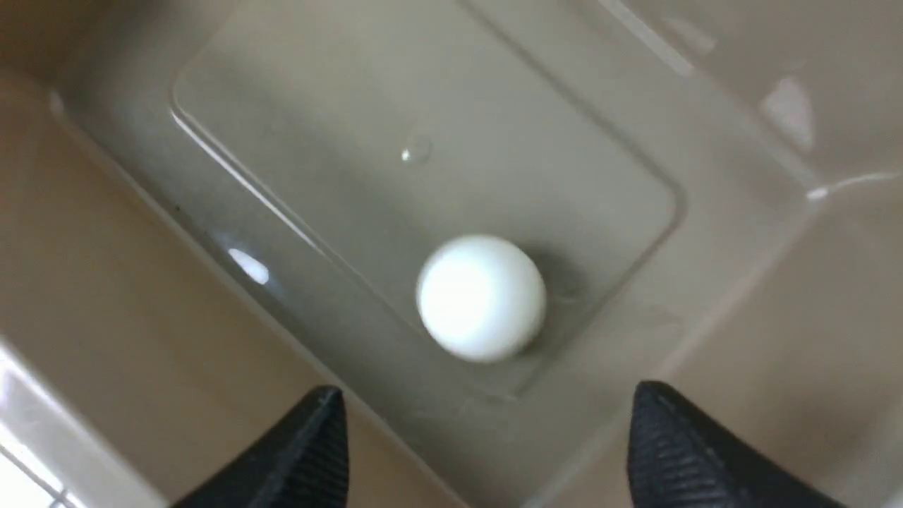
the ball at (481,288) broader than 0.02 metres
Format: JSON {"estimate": true}
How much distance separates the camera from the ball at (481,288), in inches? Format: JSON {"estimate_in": 7.9}
